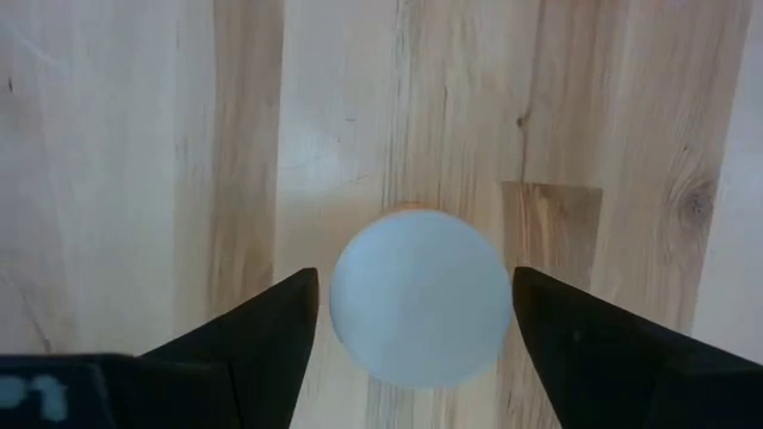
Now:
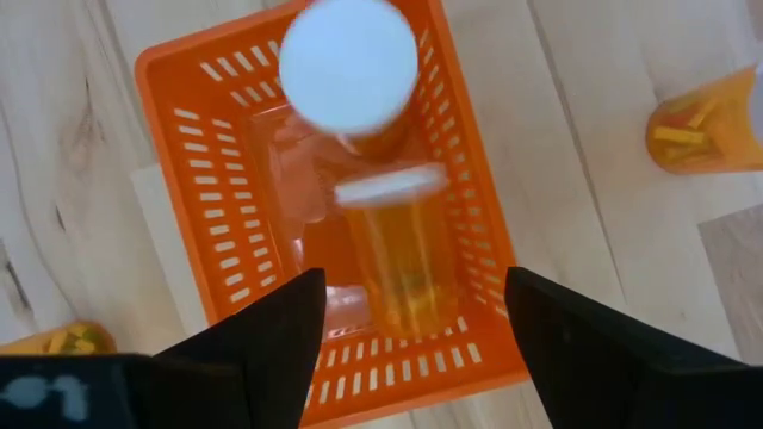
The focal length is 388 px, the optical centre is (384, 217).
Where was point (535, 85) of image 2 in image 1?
out of view
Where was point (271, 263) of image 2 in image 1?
out of view
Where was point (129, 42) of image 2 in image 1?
out of view
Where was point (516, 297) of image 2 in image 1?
on the gripper
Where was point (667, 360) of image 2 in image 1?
on the gripper
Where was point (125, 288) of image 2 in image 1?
out of view
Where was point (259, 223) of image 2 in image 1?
out of view
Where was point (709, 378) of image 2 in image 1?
on the gripper
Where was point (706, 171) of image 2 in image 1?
out of view
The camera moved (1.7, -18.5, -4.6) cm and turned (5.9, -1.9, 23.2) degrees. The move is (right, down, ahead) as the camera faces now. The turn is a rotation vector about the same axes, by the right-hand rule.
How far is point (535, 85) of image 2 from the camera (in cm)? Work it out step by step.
In image 1: out of view, so can't triangulate
Depth ≈ 18.8 cm
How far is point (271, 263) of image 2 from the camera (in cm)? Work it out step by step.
In image 1: out of view, so can't triangulate
Depth ≈ 18.7 cm
